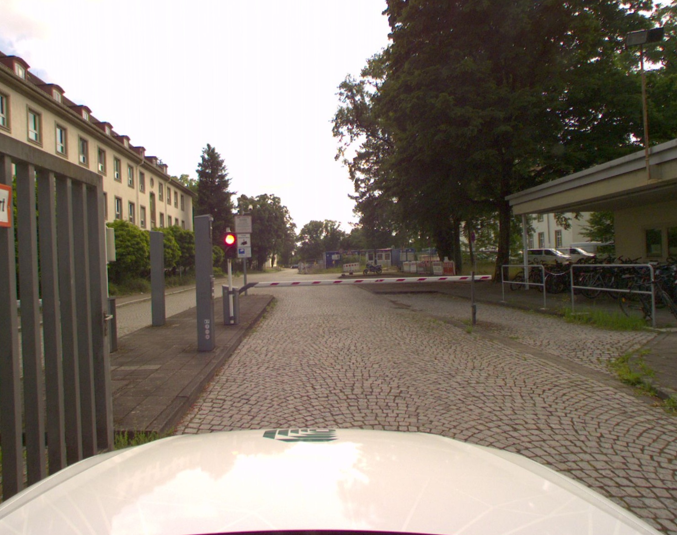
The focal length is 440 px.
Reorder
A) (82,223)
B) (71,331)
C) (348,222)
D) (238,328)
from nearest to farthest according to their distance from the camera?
1. (71,331)
2. (82,223)
3. (238,328)
4. (348,222)

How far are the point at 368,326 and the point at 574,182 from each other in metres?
8.70

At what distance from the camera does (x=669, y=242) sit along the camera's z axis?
1659 cm

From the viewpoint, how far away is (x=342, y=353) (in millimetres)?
7234

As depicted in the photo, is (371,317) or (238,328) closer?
(238,328)

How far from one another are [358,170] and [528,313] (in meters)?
38.5

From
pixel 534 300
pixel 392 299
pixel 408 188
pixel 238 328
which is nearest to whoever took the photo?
pixel 238 328

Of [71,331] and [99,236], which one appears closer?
[71,331]

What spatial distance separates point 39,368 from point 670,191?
16.5m

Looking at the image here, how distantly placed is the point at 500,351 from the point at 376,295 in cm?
1416

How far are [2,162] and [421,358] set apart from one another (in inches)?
234

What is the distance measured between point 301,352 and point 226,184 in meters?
55.6

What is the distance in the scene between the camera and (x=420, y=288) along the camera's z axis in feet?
74.5

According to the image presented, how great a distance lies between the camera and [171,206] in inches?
2051

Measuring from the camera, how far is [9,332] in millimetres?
2158

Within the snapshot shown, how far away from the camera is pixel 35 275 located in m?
2.37

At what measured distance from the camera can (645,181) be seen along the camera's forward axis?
467 inches

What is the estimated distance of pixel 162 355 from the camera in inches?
258

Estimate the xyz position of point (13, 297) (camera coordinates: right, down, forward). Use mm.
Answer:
(-1707, 157, 2164)

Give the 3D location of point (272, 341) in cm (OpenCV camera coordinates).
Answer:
(-130, 140, 839)

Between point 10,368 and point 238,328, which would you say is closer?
point 10,368

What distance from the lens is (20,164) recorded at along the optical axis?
7.48 feet

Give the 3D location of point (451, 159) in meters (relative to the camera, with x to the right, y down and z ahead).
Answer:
(4.82, -4.70, 20.14)
